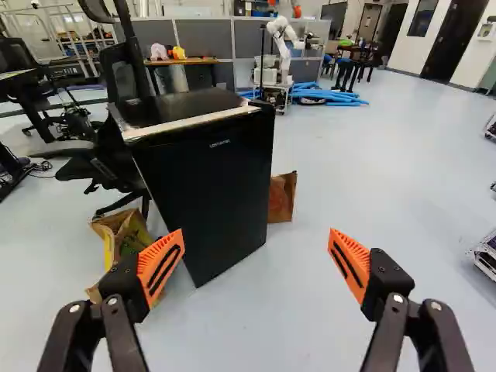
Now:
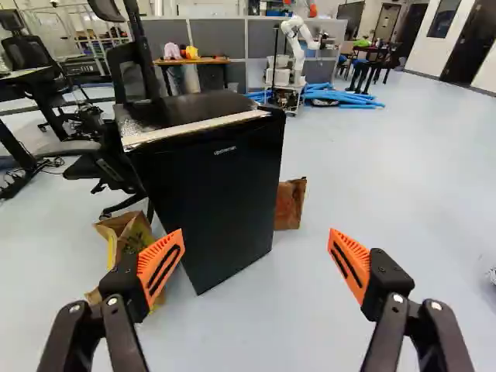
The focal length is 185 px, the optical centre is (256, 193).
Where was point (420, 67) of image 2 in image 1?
[401, 65]
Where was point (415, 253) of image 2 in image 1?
[400, 238]
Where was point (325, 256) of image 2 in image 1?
[317, 246]
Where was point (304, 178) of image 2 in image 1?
[294, 172]
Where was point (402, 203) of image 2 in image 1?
[387, 193]
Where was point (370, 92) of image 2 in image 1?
[355, 90]
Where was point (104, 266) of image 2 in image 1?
[101, 264]
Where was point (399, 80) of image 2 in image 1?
[382, 78]
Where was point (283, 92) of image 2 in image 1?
[271, 91]
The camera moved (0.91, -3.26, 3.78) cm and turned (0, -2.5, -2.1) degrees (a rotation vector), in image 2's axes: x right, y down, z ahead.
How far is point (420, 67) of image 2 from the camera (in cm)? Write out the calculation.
In image 1: (401, 65)
Lens distortion: too large to triangulate
Depth ≈ 572.0 cm
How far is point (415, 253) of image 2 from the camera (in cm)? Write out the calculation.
In image 1: (400, 238)
Lens distortion: small
With the camera's turn undone = (400, 238) rotated by (0, 2.5, 2.1) degrees = (412, 245)
Shift in y = 245 - 253 = -8 px, too small to triangulate
Depth ≈ 110.0 cm
